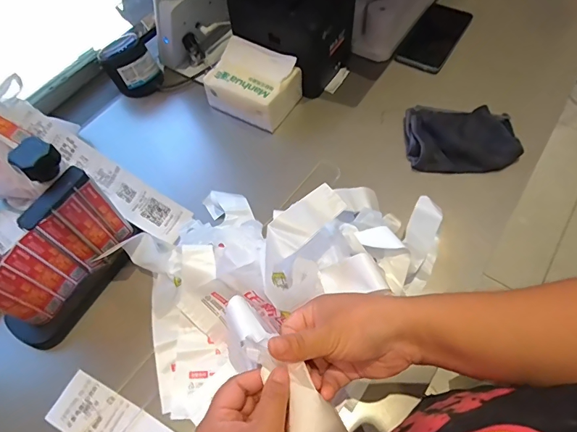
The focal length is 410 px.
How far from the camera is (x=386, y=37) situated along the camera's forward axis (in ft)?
2.13

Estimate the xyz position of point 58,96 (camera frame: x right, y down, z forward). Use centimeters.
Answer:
(-36.5, -18.9, 64.7)

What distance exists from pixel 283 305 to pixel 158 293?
17.6cm

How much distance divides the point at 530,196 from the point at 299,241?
1.32 metres

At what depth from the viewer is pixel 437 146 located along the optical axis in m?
0.55

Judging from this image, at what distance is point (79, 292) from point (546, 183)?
4.931 ft

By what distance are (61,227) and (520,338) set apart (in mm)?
423

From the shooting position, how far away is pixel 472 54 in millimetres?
940

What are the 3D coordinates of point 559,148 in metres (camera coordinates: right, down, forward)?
(1.004, -0.249, 1.511)

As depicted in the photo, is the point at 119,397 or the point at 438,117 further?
the point at 438,117

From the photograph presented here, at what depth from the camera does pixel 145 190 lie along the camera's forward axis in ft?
1.74

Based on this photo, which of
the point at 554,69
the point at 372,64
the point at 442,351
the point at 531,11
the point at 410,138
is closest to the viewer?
the point at 442,351

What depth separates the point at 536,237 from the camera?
136.2cm

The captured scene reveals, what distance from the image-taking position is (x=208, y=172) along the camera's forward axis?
30.86 inches

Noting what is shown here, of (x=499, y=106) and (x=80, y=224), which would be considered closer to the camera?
(x=80, y=224)

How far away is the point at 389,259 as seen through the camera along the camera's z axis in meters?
0.44

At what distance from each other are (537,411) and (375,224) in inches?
10.32

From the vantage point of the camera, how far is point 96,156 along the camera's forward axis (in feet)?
1.71

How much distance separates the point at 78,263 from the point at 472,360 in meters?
0.42

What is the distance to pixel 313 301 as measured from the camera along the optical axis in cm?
33.5

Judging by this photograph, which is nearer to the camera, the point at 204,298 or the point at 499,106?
the point at 204,298

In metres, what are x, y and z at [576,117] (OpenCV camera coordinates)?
(1.149, -0.395, 1.626)

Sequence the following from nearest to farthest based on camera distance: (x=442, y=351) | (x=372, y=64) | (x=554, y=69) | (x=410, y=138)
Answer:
(x=442, y=351) → (x=410, y=138) → (x=372, y=64) → (x=554, y=69)
